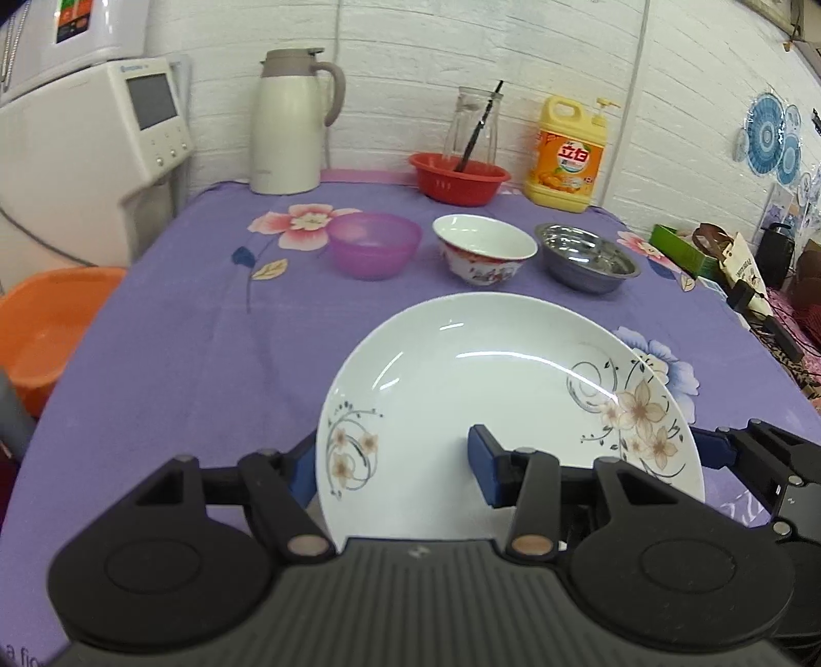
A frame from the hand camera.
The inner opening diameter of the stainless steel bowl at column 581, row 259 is 12.6 centimeters.
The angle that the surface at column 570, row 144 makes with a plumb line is 5°.
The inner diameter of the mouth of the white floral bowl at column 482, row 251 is 10.2 centimeters.
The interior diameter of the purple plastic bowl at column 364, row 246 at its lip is 8.8 centimeters.
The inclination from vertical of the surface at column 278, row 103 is 10°.
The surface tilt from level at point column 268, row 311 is 0°.
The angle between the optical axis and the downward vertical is 53°.
